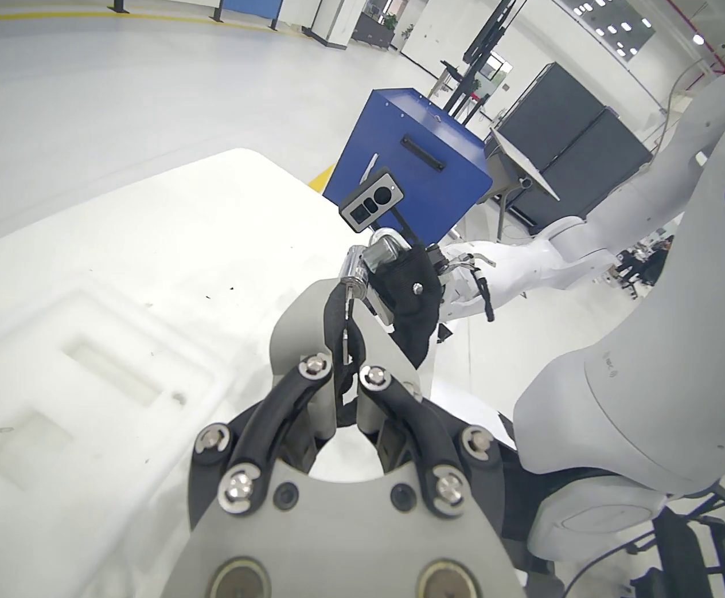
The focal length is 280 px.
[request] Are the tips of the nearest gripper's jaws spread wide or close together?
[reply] Close together
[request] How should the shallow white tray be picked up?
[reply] Grip its rim and keep it level
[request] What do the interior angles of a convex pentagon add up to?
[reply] They add up to 540 degrees.
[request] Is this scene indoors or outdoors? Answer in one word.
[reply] Indoors
[request] Please identify which of the point at column 378, row 254 and the point at column 347, row 313 is nearest the camera.
[reply] The point at column 347, row 313.
[request] How far is the point at column 347, row 313 to the point at column 378, row 254? No need to be exact.
[reply] 52 mm.
[request] Looking at this photo, would you say pixel column 70, row 138 is nearer to the camera than pixel column 260, row 419?
[reply] No.
